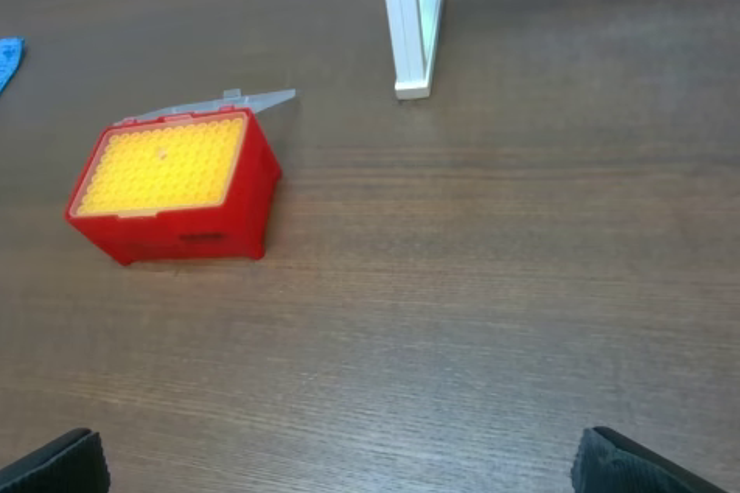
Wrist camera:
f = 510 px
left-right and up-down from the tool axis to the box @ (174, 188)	left: 10.9cm; down: 2.9cm
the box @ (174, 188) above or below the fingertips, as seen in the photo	above
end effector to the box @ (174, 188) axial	23.6cm
